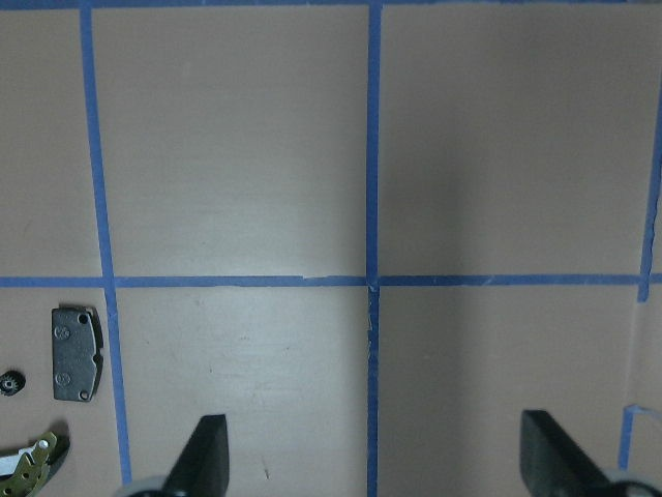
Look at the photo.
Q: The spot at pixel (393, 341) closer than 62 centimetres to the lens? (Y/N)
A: Y
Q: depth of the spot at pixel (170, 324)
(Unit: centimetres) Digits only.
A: 44
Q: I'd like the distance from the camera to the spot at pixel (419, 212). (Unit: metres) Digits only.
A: 0.42
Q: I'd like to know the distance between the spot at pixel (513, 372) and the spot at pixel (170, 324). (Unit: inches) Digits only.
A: 13
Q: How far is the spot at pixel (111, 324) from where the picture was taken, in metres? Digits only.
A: 0.44
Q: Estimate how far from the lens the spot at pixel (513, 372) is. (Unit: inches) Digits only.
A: 18
